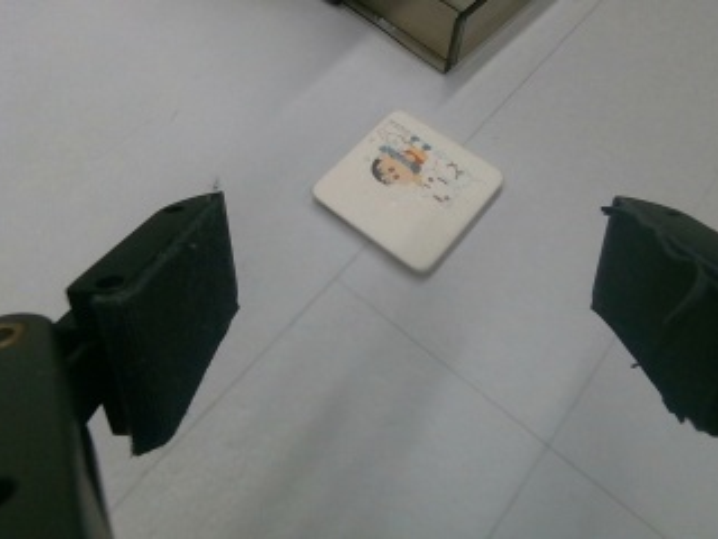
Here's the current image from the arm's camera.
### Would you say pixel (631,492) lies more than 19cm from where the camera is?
No.

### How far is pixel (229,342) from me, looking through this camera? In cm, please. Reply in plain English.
17.3cm, roughly.

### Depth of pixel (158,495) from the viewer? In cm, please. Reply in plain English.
Close to 15.3cm.

